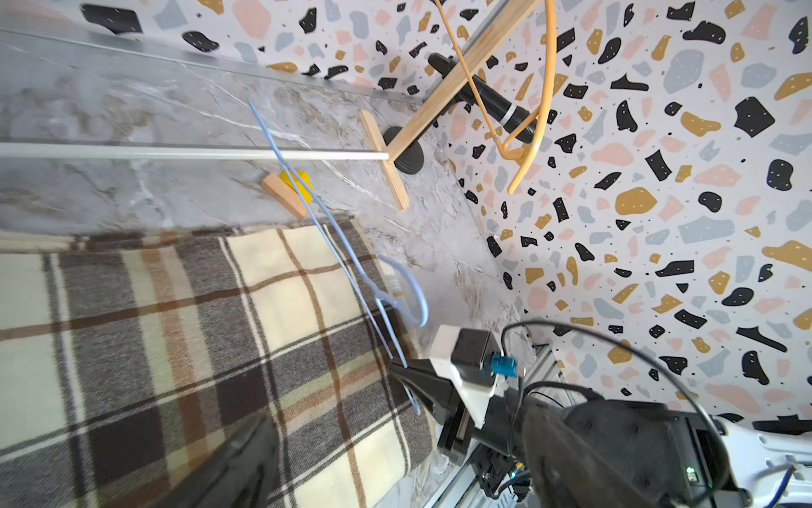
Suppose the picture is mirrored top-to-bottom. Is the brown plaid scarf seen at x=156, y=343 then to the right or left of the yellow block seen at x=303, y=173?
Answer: left
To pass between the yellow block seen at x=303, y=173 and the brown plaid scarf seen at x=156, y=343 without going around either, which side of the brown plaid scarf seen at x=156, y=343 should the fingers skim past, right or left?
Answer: right
